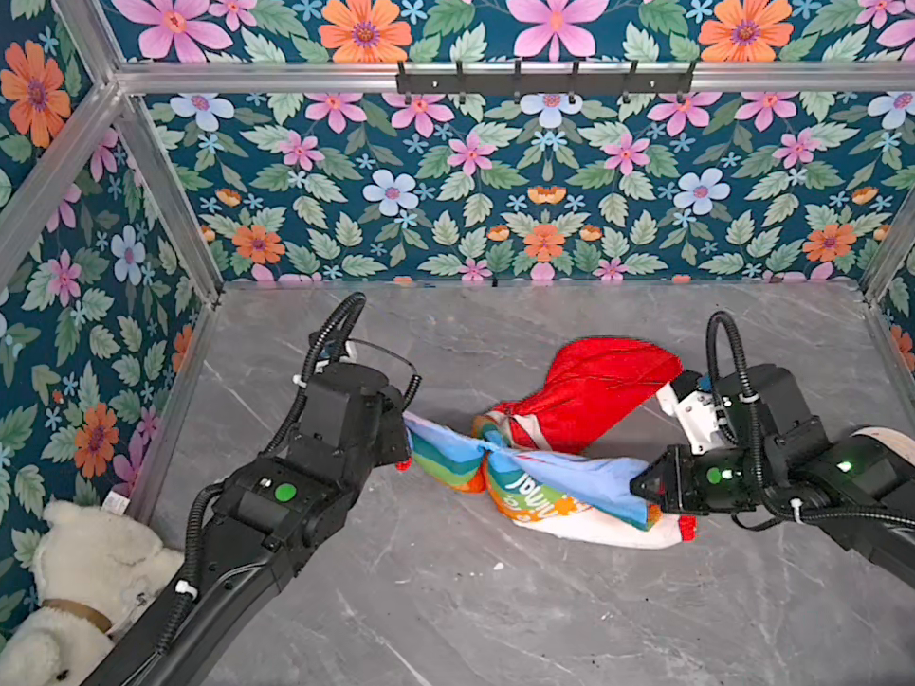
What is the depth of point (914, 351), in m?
1.170
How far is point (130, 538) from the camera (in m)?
0.848
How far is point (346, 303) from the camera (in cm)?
57.4
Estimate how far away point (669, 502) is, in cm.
66.8
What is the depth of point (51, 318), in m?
0.872
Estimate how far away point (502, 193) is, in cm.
111.5
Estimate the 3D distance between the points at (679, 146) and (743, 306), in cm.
31.2
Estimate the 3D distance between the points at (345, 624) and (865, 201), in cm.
101.8
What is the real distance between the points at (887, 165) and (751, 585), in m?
0.677
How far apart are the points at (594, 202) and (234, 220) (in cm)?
60.1
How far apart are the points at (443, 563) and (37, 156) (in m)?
0.705
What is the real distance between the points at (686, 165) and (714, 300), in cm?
25.3
